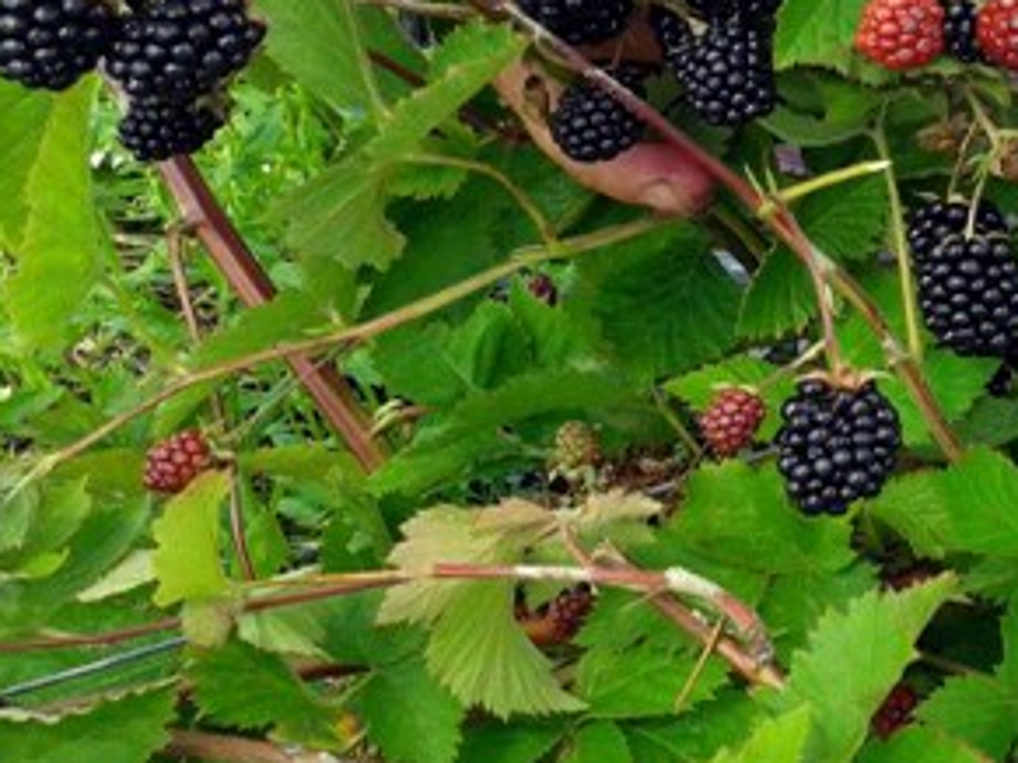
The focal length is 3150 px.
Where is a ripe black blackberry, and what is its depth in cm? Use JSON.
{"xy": [183, 43], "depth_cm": 54.0}
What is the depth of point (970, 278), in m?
0.59
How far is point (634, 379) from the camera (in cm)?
64.4
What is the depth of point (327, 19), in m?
0.58
